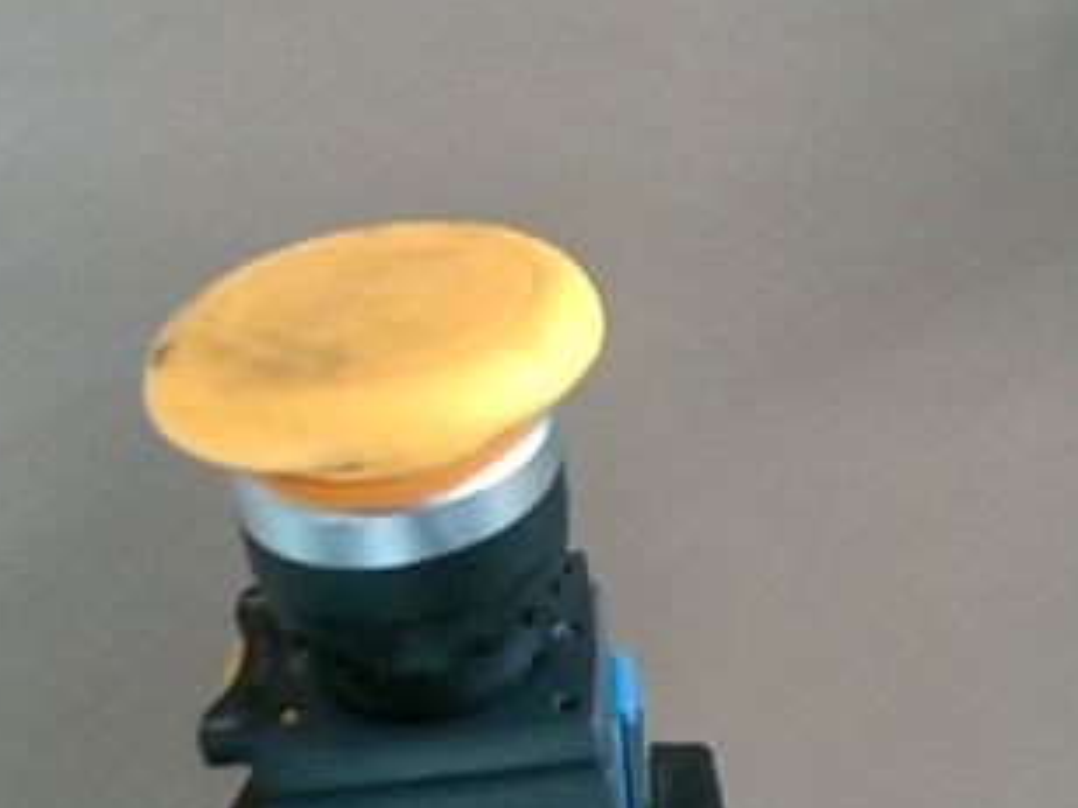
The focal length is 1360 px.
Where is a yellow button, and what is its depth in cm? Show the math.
Position in the image: (376, 355)
Endpoints: (153, 416), (600, 317)
Size in pixels = √((600 − 153)² + (416 − 317)²) = 458 px
Physical size ≈ 3.7 cm
Distance = focal length × physical size ÷ size in pixels = 1360 × 3.7 ÷ 458 = 11.0 cm
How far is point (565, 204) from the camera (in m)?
0.264
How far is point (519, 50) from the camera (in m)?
0.255
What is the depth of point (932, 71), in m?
0.261
